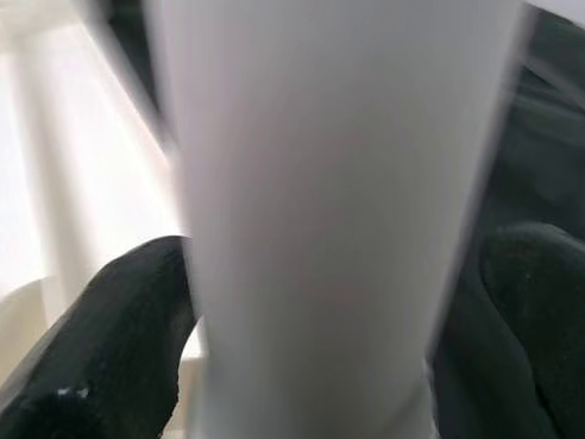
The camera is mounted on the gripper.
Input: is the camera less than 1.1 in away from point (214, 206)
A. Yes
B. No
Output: B
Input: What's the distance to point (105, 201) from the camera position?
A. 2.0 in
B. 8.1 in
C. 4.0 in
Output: B
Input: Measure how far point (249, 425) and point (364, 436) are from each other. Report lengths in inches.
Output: 0.7 in.
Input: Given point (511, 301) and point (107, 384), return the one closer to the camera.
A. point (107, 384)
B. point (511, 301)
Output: A
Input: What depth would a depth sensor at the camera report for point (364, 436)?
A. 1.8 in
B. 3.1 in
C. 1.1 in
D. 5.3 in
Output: B
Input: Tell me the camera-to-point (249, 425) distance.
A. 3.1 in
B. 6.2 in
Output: A
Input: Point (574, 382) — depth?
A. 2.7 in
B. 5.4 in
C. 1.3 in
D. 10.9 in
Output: A
